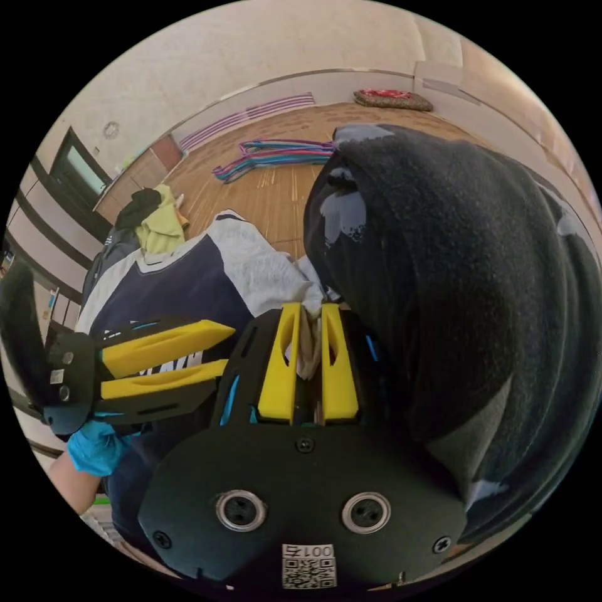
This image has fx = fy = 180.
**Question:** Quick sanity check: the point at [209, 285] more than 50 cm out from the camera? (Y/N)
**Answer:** N

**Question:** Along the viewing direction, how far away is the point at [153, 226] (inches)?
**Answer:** 12 in

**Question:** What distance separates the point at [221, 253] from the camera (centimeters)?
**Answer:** 24 cm

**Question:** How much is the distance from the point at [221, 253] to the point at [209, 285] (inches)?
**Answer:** 2 in

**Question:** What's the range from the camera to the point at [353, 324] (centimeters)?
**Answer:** 10 cm

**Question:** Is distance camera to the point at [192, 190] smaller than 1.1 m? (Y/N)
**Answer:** Y

